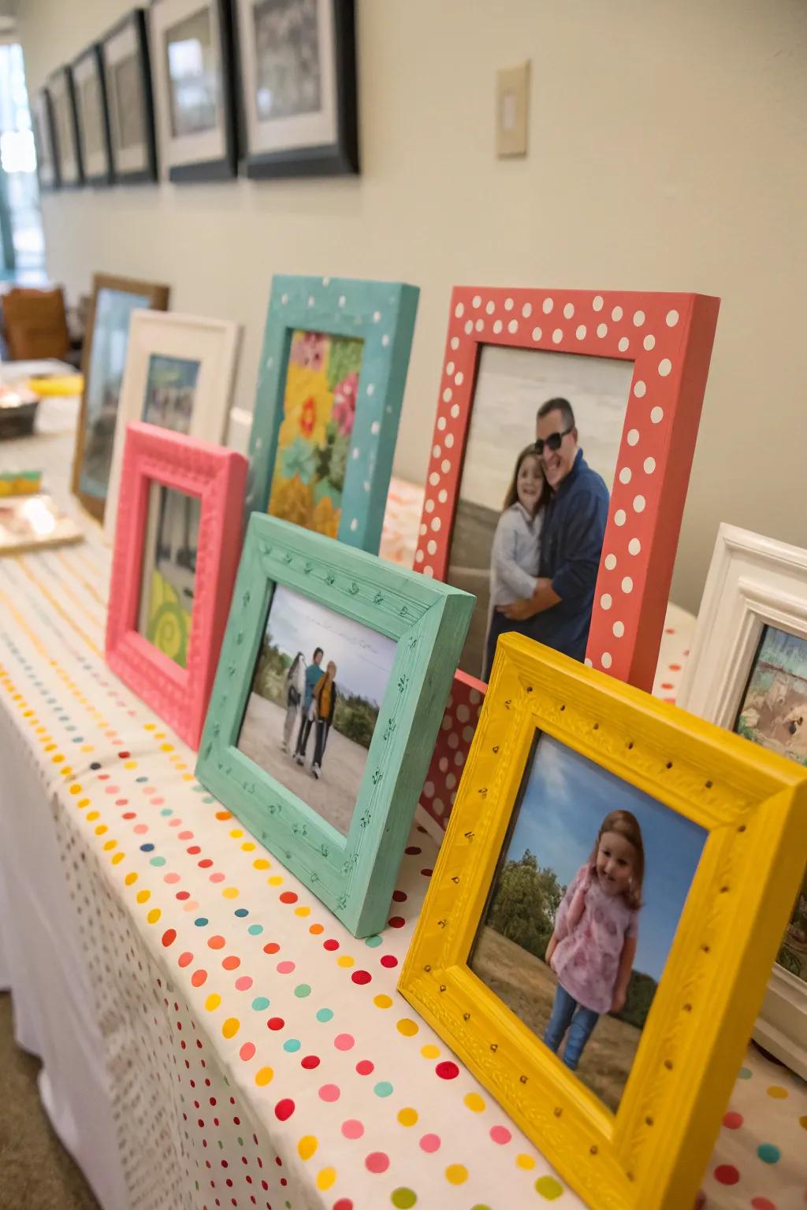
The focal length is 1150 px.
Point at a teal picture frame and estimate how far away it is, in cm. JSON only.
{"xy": [396, 727], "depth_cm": 69.1}
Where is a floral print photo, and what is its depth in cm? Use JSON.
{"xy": [316, 431], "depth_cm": 89.7}
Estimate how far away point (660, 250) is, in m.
1.057
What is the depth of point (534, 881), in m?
0.624
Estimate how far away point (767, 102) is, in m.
0.922
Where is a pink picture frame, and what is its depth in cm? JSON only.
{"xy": [635, 482], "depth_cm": 65.1}
